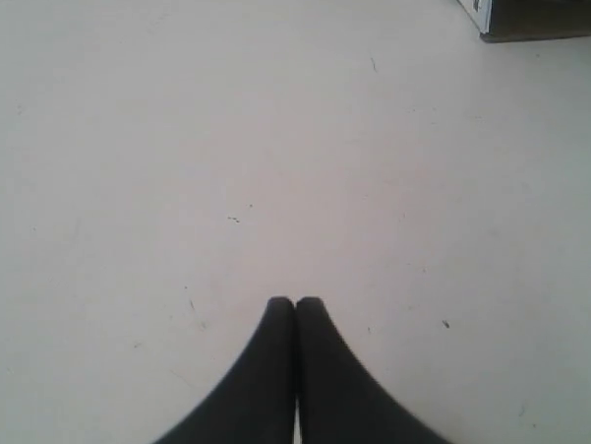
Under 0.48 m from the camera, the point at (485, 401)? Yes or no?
yes
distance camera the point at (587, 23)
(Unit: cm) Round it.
46 cm
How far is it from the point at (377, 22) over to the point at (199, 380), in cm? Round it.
42 cm
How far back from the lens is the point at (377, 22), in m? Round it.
0.51 m
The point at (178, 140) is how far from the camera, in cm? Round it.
39 cm
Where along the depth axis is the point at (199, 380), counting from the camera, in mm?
247 mm
